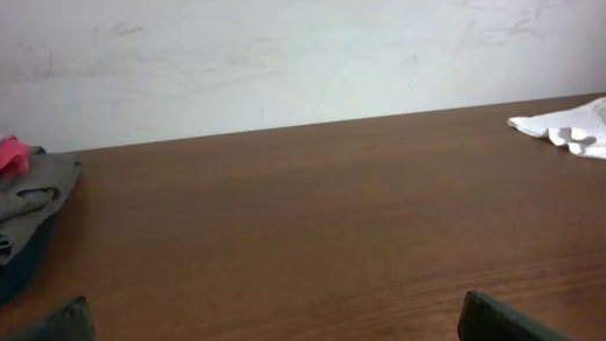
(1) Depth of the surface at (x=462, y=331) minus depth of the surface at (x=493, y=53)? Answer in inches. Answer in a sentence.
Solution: Depth difference is -23.7 inches.
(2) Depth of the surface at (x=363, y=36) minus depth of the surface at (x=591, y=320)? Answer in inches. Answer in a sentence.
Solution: Depth difference is 12.2 inches.
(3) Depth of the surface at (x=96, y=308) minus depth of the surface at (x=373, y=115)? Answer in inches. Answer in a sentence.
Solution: Depth difference is -15.2 inches.
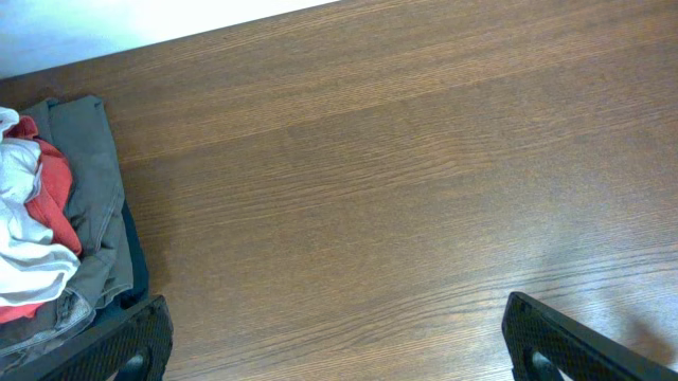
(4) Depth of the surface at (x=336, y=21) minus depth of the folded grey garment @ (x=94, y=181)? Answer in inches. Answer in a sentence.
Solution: Depth difference is 2.9 inches.
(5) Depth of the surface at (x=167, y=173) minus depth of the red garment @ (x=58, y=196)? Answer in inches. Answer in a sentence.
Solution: Depth difference is 3.5 inches.
